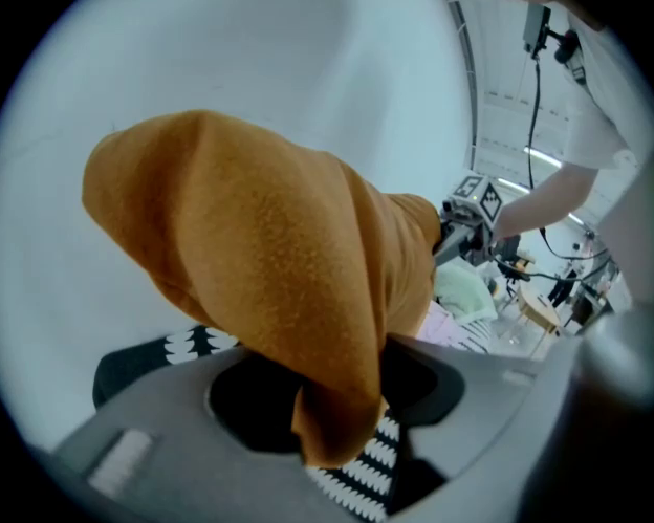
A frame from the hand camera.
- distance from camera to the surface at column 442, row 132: 72 cm
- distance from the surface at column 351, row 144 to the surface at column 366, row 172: 11 cm
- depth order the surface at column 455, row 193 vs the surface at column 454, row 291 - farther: the surface at column 454, row 291
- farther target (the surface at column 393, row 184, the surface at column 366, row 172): the surface at column 393, row 184
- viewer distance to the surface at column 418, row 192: 79 cm
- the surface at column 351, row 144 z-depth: 36 cm
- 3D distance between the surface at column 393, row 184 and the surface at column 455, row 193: 39 cm
